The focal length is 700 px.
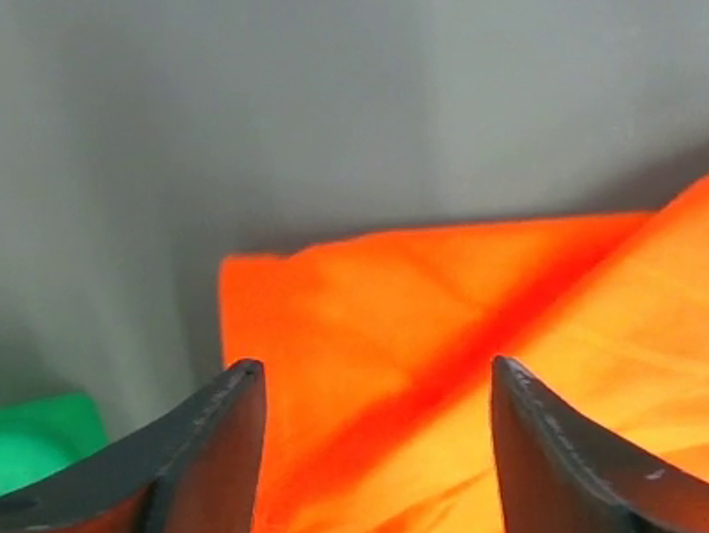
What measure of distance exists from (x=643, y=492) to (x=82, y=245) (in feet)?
0.662

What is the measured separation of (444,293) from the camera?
23.3 cm

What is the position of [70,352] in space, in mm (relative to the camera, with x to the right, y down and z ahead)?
(-99, 30, 242)

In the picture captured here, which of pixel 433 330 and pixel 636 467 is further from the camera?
pixel 433 330

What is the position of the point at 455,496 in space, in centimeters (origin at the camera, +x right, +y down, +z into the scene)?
(3.7, 8.6, 25.6)

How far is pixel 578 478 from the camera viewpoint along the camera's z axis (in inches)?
3.26

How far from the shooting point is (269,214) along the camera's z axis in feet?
0.766

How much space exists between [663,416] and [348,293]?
0.128 m

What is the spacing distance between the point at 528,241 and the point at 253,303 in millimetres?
94

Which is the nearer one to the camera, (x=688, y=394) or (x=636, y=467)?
(x=636, y=467)

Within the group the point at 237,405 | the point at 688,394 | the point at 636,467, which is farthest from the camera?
the point at 688,394

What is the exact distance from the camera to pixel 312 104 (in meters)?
0.225

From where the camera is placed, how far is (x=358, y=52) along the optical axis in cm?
22.2

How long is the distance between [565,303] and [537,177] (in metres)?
0.044

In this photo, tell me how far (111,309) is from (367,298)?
8.8cm

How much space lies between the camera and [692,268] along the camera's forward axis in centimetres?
22.0

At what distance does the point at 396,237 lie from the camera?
0.771 feet

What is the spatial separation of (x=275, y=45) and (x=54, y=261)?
0.102m

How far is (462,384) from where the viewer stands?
228 millimetres

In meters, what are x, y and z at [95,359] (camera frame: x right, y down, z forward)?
(-0.090, 0.032, 0.243)

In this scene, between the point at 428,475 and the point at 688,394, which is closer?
the point at 428,475

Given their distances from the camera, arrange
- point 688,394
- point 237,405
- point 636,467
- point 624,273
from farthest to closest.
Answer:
point 688,394 > point 624,273 > point 237,405 > point 636,467

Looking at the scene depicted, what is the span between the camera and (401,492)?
0.225m
